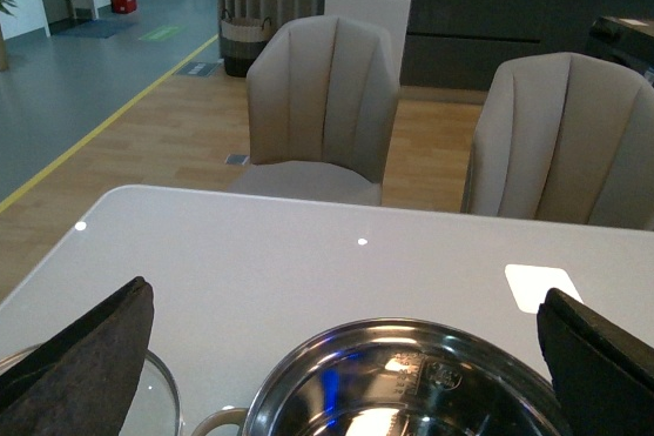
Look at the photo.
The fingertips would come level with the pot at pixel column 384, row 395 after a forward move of 17.4 cm.
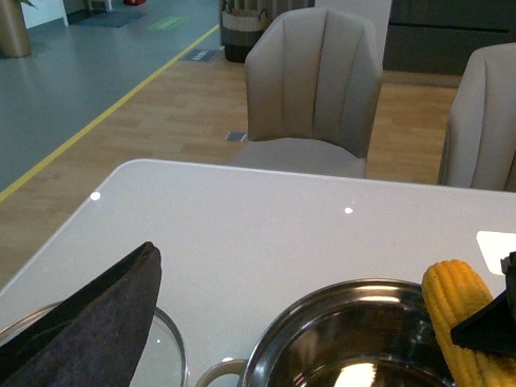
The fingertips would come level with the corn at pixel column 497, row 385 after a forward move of 6.8 cm.
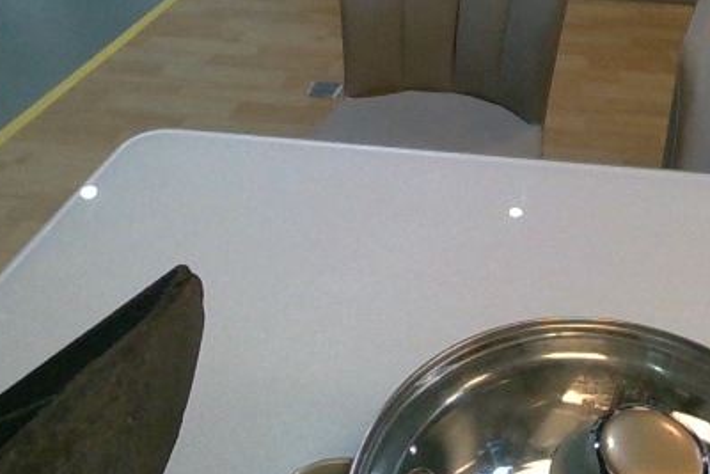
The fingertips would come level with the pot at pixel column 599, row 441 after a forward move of 9.7 cm.
